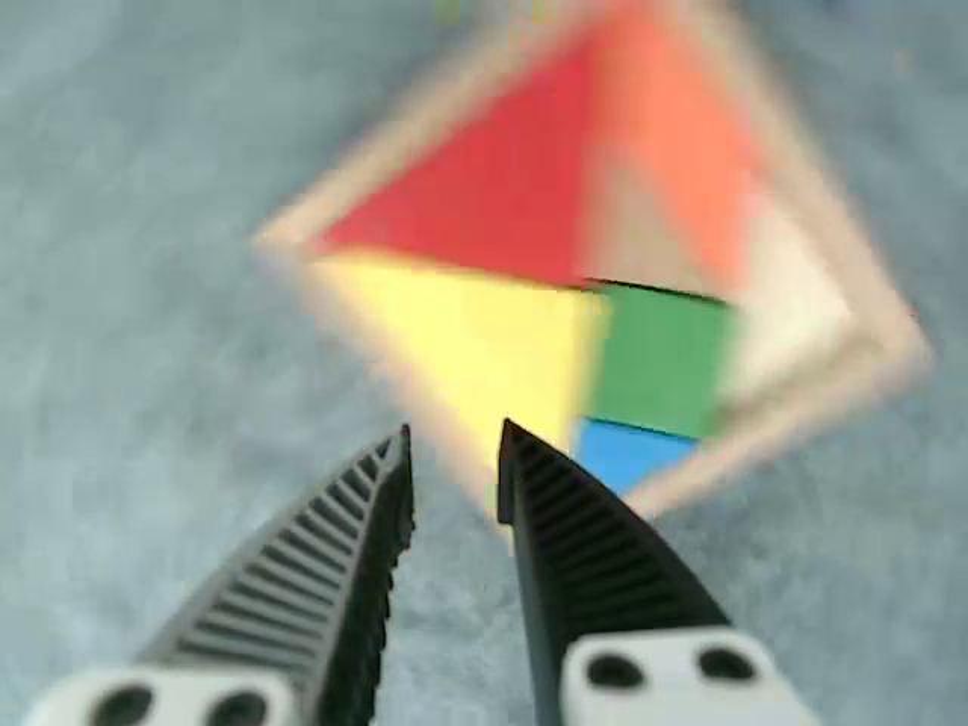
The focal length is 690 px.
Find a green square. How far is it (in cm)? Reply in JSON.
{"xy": [663, 347], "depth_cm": 16.3}
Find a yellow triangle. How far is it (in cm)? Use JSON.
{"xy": [495, 347], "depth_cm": 16.5}
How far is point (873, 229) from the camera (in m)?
0.161
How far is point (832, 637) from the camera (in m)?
0.198
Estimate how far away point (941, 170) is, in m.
0.157
